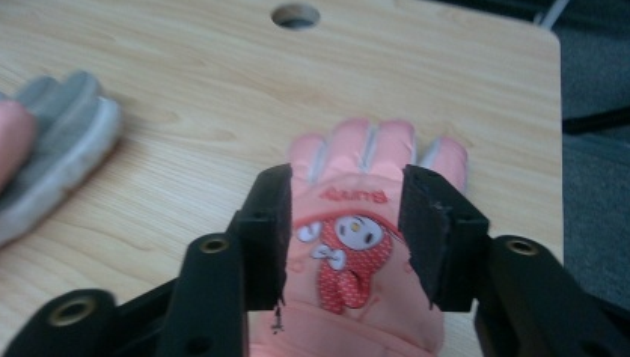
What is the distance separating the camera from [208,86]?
10.55 inches

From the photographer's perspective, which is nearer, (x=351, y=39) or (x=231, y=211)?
(x=231, y=211)

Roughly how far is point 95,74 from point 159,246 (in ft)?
0.58

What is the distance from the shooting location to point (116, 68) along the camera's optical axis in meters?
0.28

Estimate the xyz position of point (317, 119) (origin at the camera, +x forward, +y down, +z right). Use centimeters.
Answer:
(25.0, -4.5, 0.2)

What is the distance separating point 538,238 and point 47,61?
0.40 metres

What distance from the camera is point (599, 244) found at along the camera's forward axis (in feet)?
2.79

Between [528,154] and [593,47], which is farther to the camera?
[593,47]

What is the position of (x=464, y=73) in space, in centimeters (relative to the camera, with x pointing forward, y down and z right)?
(28.4, -9.2, 13.1)

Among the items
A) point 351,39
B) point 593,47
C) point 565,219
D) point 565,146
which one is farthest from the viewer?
point 593,47

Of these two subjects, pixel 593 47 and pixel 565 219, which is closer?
pixel 565 219

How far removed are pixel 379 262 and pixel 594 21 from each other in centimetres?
184.1

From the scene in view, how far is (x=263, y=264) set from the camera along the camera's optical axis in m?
0.07

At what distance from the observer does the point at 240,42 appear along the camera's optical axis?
301mm

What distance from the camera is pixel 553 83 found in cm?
27.9

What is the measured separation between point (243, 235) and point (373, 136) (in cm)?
14.1

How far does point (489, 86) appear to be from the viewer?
0.28 meters

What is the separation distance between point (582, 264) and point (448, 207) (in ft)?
3.30

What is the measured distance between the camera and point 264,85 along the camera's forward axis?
270mm

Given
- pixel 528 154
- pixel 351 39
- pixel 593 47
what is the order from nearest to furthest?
pixel 528 154, pixel 351 39, pixel 593 47

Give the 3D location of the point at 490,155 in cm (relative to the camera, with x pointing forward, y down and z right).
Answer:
(23.5, -1.6, 12.6)

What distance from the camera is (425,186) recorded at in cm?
8.8

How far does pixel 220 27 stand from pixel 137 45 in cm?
7.7
